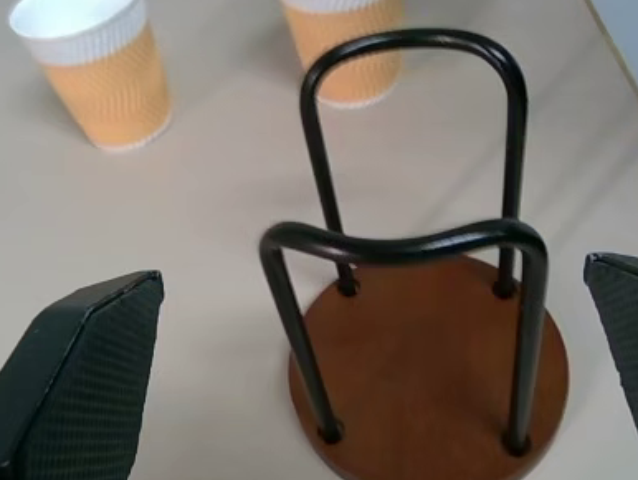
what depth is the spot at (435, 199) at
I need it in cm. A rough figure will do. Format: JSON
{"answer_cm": 31}

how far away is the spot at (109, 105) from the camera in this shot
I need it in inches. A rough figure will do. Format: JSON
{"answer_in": 14}

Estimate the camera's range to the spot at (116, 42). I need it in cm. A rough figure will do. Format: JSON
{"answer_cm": 32}

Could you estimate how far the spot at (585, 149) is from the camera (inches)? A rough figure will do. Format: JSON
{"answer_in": 13}

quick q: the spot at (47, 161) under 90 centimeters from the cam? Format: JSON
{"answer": true}

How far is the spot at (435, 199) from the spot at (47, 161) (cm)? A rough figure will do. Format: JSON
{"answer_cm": 22}

